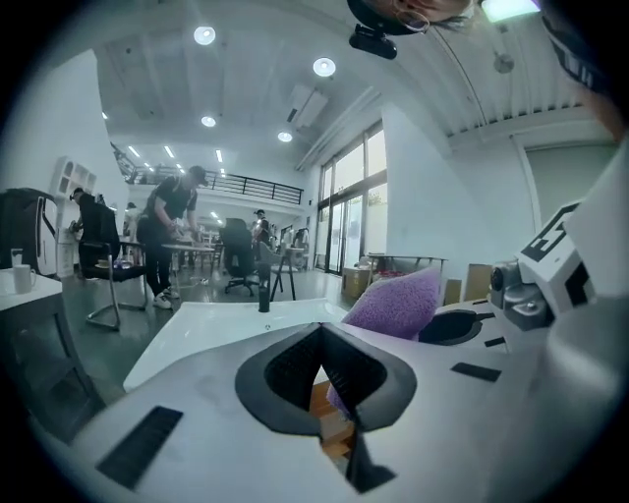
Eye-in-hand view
Pixel (x=341, y=161) is how far from the camera? I need it in feet. No need to be exact. About 15 feet.
Pixel (x=285, y=183) is how far from the camera? I need it in feet. No need to be exact. About 18 feet.
Pixel (x=321, y=117) is how far from the camera? I need it in feet. No need to be exact. About 12 feet.
Pixel (x=217, y=213) is how far from the camera? I need it in feet. No need to be exact. About 15 feet.
